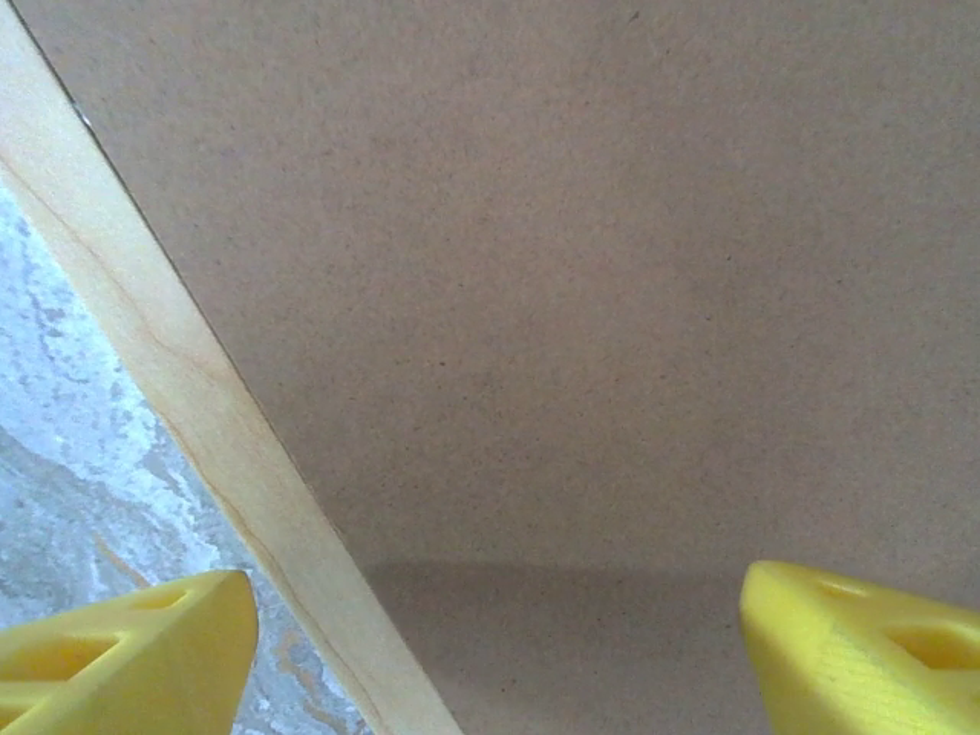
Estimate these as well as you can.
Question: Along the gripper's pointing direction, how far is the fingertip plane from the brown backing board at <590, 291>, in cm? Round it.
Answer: ~3 centimetres.

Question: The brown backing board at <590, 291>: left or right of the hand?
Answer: Right.

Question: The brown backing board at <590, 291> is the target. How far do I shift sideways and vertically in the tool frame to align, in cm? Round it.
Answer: Right 2 centimetres; up 4 centimetres.

